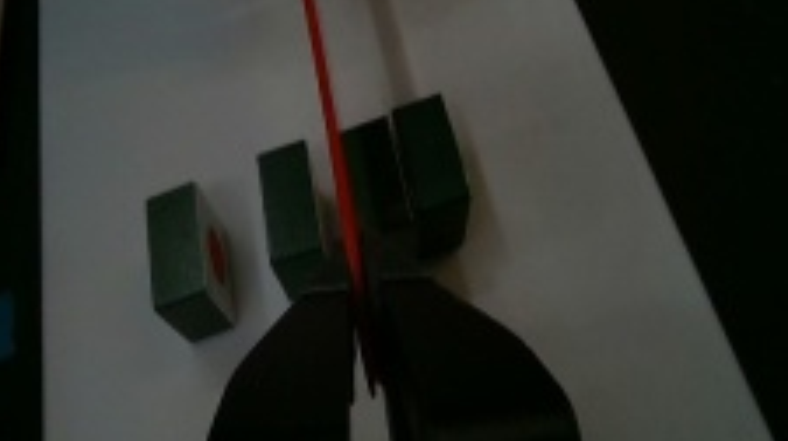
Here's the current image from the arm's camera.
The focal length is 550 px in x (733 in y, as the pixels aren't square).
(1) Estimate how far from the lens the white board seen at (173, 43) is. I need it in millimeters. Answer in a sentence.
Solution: The distance from the camera to the white board seen at (173, 43) is 269 millimeters.
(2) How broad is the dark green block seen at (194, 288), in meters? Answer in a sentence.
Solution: For the dark green block seen at (194, 288), the width is 0.029 meters.
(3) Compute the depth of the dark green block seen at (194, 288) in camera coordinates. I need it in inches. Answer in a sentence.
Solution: In this image, the depth of the dark green block seen at (194, 288) is roughly 8.0 inches.
